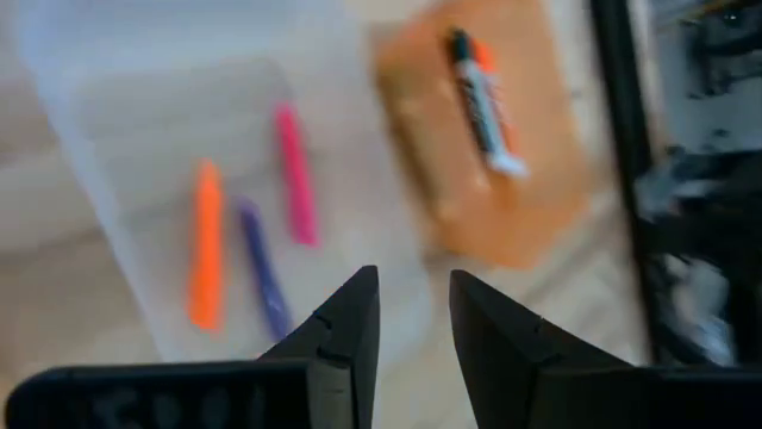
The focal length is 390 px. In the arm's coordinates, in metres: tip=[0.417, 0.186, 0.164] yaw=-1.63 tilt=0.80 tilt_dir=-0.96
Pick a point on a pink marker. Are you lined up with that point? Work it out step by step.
Pink marker: pixel (298, 174)
Spot straight below the gripper: (246, 274)
Offset right in the image ≈ 0.026 m
Offset up in the image ≈ 0.061 m
Image right, in the arm's axes = (cos(yaw), sin(yaw)) = (cos(-1.63), sin(-1.63)) = (-0.059, -0.998)
Image up, in the arm's axes = (-sin(yaw), cos(yaw)) = (0.998, -0.059)
Move = offset right × image right + offset up × image up = 0.026 × (-0.059, -0.998) + 0.061 × (0.998, -0.059) = (0.059, -0.030) m
Goal = tip + move = (0.417, 0.186) + (0.059, -0.030) = (0.476, 0.156) m
Distance to move = √(0.059² + (-0.030)²) = 0.066 m
Lined up (within 0.02 m)? 0.066 ≥ 0.02, so no
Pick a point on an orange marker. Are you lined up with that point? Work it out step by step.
Orange marker: pixel (205, 305)
Spot straight below the gripper: (246, 274)
Offset right in the image ≈ -0.022 m
Offset up in the image ≈ -0.016 m
Image right, in the arm's axes = (cos(yaw), sin(yaw)) = (cos(-1.63), sin(-1.63)) = (-0.059, -0.998)
Image up, in the arm's axes = (-sin(yaw), cos(yaw)) = (0.998, -0.059)
Move = offset right × image right + offset up × image up = -0.022 × (-0.059, -0.998) + (-0.016) × (0.998, -0.059) = (-0.015, 0.023) m
Goal = tip + move = (0.417, 0.186) + (-0.015, 0.023) = (0.402, 0.209) m
Distance to move = √((-0.015)² + 0.023²) = 0.027 m
Lined up (within 0.02 m)? 0.027 ≥ 0.02, so no
